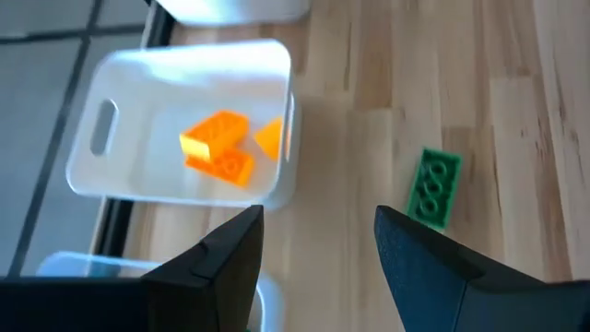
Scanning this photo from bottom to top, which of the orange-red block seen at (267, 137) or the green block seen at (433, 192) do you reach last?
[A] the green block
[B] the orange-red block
B
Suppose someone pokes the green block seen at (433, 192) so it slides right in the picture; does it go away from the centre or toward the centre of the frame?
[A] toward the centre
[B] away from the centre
B
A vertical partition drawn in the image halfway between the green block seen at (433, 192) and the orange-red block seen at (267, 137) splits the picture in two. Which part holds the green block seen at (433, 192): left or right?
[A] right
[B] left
A
